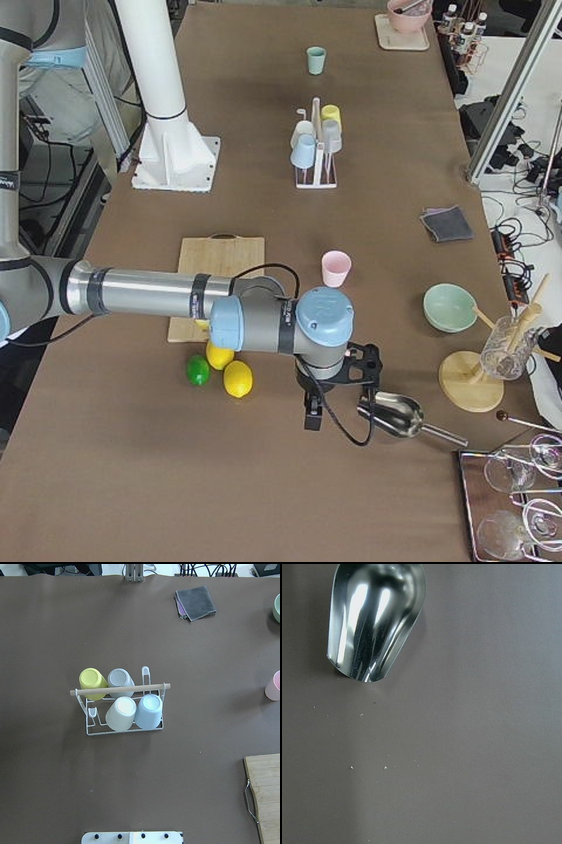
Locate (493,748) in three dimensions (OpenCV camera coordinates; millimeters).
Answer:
(84, 53, 337)

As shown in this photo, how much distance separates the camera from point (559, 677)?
13.50 inches

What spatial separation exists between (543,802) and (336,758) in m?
0.249

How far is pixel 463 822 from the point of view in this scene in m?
0.334

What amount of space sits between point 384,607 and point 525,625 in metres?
0.167

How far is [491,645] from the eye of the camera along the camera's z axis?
0.337m

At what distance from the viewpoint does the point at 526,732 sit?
1.114 feet

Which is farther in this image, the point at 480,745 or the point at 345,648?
the point at 480,745

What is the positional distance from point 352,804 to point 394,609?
22.6 cm

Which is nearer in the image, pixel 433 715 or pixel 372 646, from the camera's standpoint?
pixel 372 646

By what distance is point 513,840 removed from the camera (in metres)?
0.338

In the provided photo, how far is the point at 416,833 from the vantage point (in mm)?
329

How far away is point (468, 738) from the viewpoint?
0.335 m

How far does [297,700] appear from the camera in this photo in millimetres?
320

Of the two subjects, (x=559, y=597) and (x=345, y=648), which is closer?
(x=345, y=648)

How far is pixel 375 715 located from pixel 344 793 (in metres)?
0.098

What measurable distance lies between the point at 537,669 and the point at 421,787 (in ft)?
0.641

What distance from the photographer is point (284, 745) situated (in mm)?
318

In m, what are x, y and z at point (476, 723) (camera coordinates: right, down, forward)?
(0.064, 0.023, 0.335)

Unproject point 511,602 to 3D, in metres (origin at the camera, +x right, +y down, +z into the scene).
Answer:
(0.106, -0.120, 0.339)

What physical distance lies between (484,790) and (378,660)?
193 mm
